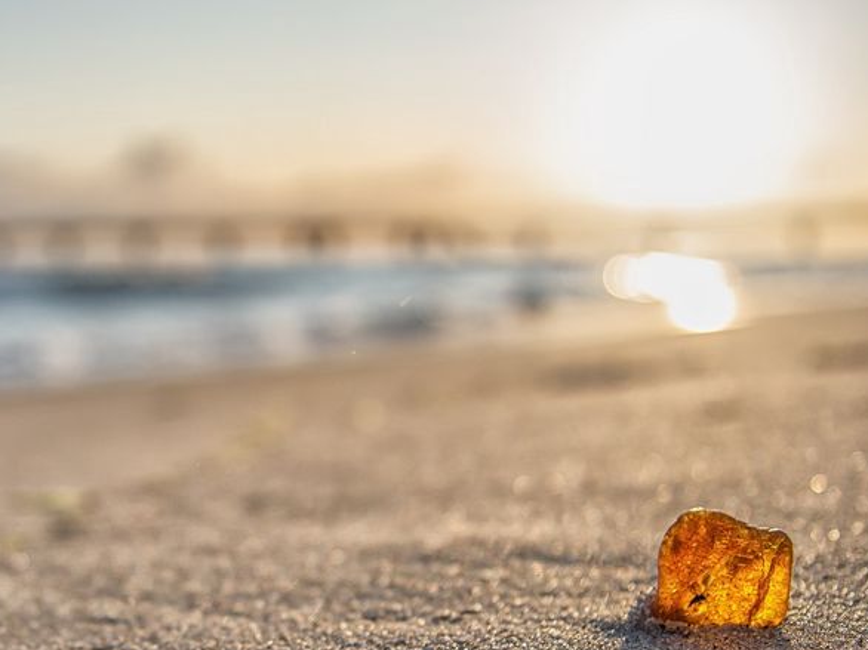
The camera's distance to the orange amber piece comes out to 185 mm.
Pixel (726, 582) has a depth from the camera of 185 mm.
